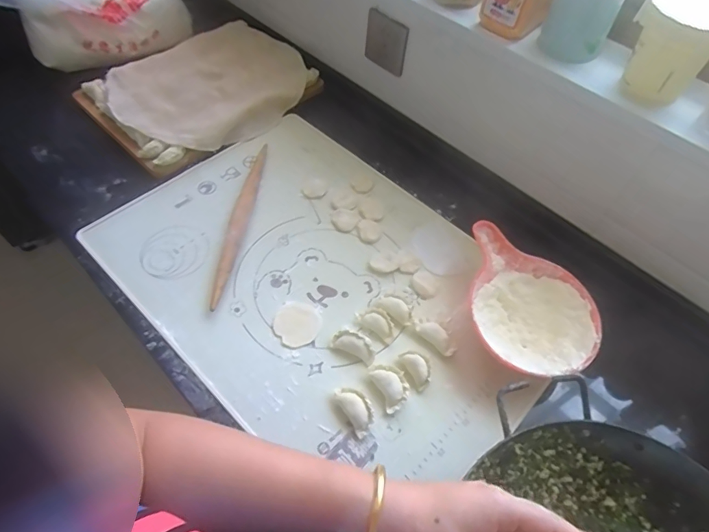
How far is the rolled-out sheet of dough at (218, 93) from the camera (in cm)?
88.4
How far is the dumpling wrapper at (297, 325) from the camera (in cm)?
62.8
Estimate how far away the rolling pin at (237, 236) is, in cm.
71.8
